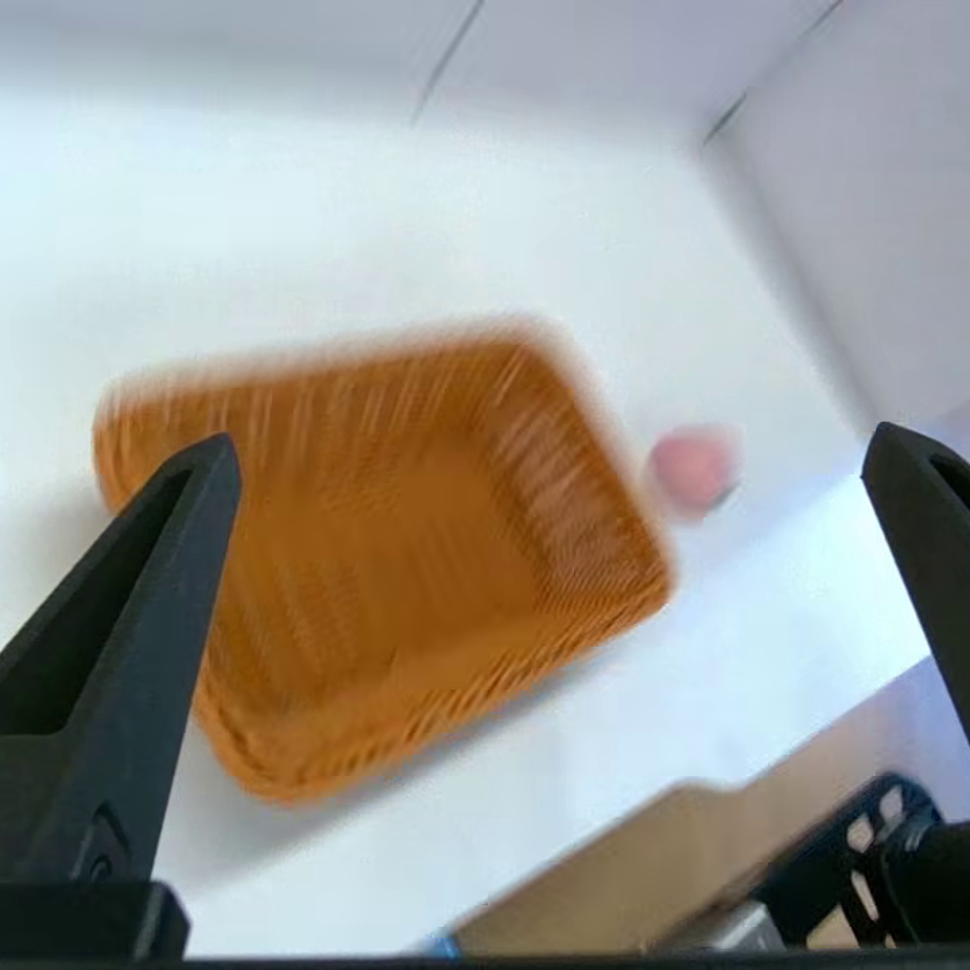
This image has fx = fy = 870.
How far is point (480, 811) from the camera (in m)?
0.507
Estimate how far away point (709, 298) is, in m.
0.909
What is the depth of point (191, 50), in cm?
60.6
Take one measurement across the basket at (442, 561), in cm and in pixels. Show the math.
True size ~ 20.4 cm
Opposite edges: (314, 362), (465, 721)
Apparent size = sqrt((465 - 314)**2 + (721 - 362)**2) = 389 px
